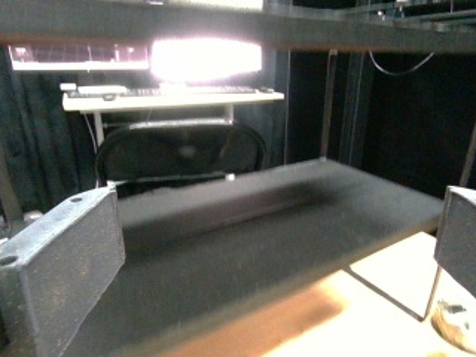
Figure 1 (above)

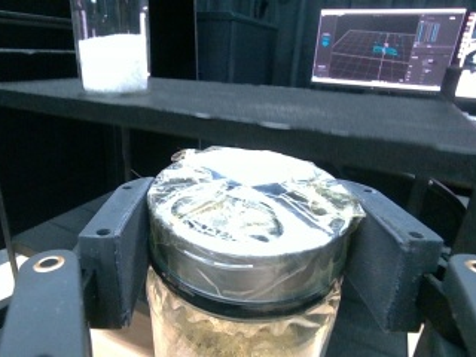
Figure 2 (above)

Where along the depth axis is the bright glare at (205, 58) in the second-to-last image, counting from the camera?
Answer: 6.5 ft.
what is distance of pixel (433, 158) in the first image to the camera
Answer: 4.1 ft.
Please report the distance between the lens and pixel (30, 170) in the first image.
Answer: 6.1 ft.
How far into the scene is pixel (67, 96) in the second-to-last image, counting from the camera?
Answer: 5.2 ft.
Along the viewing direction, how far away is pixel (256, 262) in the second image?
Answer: 0.2 ft.
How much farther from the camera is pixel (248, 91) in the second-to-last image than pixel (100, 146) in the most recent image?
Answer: 1.1 ft.
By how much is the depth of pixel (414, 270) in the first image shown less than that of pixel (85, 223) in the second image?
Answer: 0.6 ft.
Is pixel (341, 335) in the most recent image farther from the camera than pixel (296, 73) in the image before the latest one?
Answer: No.
